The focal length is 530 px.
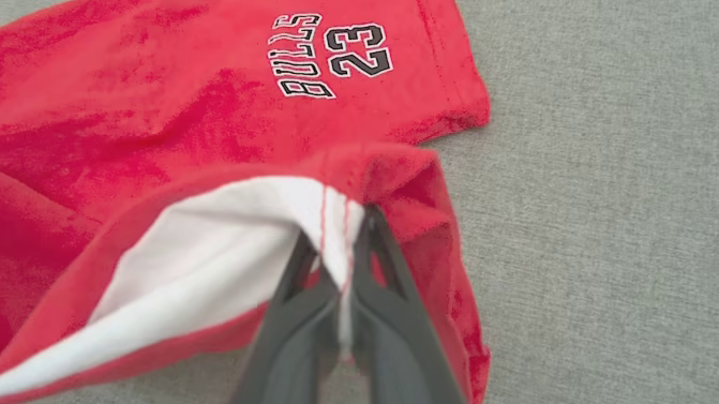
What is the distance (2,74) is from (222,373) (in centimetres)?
21.4

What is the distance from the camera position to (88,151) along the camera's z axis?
0.834 ft

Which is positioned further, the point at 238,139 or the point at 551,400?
the point at 238,139

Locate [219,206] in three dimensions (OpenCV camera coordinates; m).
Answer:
(-0.027, 0.001, 0.101)

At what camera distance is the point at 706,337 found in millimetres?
208

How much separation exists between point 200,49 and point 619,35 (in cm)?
21.7

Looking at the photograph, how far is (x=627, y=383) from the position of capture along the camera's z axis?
0.674 feet

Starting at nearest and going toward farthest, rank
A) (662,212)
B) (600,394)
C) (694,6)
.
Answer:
(600,394) → (662,212) → (694,6)

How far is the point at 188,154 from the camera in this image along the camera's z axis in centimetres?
25.8

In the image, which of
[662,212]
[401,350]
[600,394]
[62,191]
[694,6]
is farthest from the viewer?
[694,6]

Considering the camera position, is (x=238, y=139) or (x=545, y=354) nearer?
(x=545, y=354)

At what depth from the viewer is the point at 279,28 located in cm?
28.4

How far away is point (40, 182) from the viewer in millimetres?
249

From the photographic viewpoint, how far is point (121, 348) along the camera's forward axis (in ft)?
0.358

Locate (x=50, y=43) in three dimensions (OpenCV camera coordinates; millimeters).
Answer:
(-179, -92, 290)

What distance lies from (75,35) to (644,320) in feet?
1.050

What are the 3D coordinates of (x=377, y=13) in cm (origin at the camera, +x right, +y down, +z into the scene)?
(1.0, -10.3, 28.7)

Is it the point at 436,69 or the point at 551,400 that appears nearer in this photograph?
the point at 551,400

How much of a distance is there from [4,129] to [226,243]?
0.683 ft

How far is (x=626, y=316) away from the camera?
21.4 centimetres

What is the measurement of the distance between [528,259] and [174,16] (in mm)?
228

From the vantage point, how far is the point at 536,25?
10.89 inches
